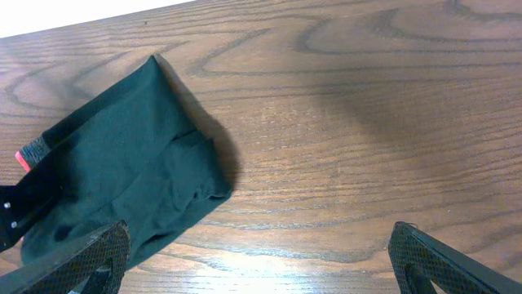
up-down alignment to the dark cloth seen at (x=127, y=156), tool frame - 75 mm down.
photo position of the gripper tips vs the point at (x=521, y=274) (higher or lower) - Higher.
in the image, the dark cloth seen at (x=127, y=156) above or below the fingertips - Above.
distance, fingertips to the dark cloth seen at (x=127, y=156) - 281 mm.
